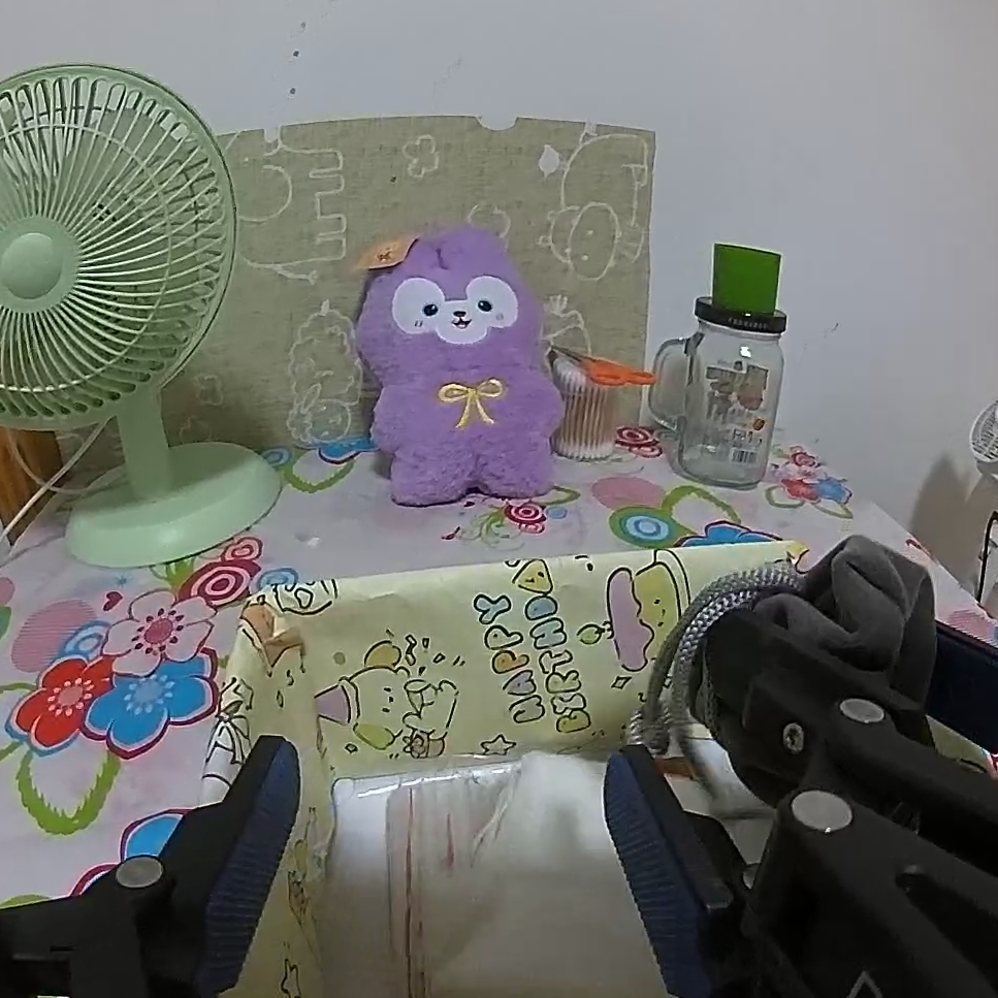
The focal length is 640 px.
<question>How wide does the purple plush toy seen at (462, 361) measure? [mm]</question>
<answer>130 mm.</answer>
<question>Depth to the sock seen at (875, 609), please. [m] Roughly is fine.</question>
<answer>0.10 m.</answer>
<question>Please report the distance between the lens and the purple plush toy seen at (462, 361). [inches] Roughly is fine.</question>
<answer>16 in.</answer>
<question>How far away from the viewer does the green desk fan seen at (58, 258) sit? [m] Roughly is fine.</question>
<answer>0.24 m.</answer>
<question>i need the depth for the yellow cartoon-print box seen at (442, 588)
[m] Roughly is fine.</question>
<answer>0.19 m.</answer>
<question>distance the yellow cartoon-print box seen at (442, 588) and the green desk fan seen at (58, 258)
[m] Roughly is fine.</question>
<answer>0.26 m.</answer>
